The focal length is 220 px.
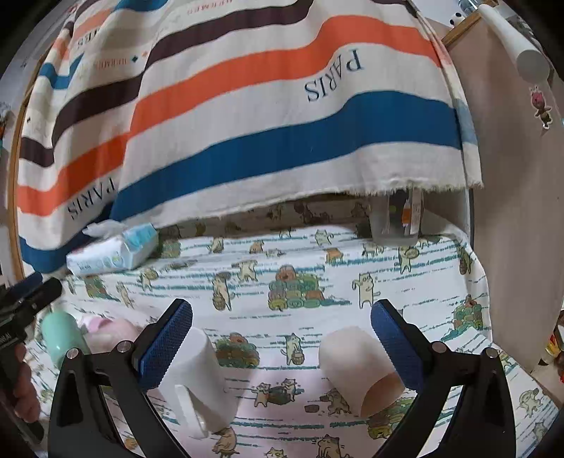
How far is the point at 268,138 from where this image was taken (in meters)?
0.290

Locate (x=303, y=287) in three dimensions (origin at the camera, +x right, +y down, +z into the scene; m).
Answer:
(0.029, 0.066, 0.282)

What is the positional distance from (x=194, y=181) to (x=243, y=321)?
233 mm

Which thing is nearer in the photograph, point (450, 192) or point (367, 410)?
point (367, 410)

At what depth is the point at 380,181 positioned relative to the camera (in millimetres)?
211

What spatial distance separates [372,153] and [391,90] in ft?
0.280

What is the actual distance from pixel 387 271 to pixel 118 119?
22.15 inches

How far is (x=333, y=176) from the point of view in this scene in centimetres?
29.7

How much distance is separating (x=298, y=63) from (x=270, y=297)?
14.05 inches

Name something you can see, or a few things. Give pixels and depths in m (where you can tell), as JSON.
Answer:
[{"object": "mint cup", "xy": [62, 336]}, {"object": "beige cup", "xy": [360, 370], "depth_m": 0.175}, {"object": "clear container", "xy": [398, 222]}]

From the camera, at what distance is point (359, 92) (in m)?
0.196

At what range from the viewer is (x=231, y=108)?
0.906 ft

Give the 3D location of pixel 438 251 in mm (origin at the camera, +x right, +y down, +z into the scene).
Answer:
(242, 21, 271)

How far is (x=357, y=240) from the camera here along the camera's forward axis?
1.077ft

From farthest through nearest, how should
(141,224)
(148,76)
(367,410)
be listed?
(141,224)
(148,76)
(367,410)

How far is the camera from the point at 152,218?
1.229 feet

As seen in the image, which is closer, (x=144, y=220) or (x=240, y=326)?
(x=240, y=326)

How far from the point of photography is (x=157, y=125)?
288 mm
